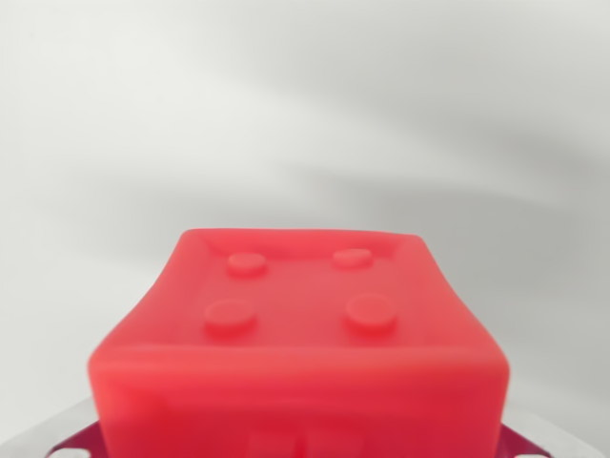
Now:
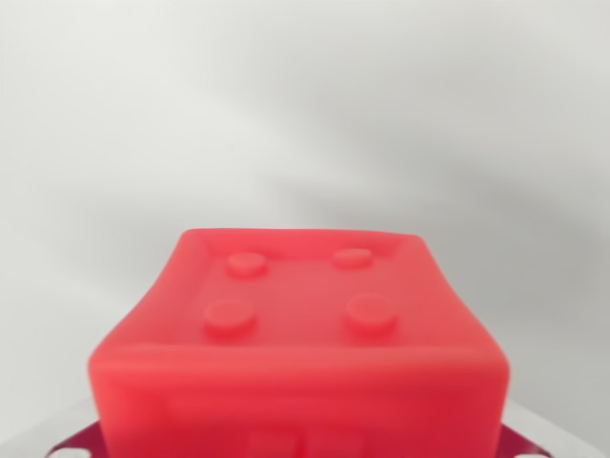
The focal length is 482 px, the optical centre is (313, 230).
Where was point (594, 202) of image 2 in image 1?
[581, 223]
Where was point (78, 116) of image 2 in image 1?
[111, 236]
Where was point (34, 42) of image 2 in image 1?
[63, 183]
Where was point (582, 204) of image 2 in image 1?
[571, 226]
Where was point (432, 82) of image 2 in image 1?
[410, 148]
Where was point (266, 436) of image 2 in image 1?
moved
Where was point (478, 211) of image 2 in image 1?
[476, 249]
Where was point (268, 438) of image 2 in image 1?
moved
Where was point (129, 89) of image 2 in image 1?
[149, 205]
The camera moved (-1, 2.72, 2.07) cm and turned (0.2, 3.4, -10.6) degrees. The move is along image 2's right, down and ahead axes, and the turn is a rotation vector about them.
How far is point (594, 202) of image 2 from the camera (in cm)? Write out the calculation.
Match in image 1: (581, 223)
Lens distortion: small
Without the rotation = (581, 223) rotated by (-0.2, -3.4, 10.6) degrees = (542, 270)
Shift in y = 270 - 202 = 68 px
Pixels from centre = 270 - 230 = 40 px
Depth = (focal length * move down - pixels from centre * move ahead) / shift = (482 * 2.72 - 40 * 2.07) / 68 = (1311.04 - 82.8) / 68 = 1228.24 / 68 = 18.1 cm
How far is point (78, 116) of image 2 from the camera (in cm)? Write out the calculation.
Match in image 1: (111, 236)
Lens distortion: small
Without the rotation = (111, 236) rotated by (-0.2, -3.4, 10.6) degrees = (79, 197)
Shift in y = 197 - 116 = 81 px
Pixels from centre = 197 - 230 = -33 px
Depth = (focal length * move down - pixels from centre * move ahead) / shift = (482 * 2.72 - (-33) * 2.07) / 81 = (1311.04 - (-68.31)) / 81 = 1379.35 / 81 = 17.0 cm
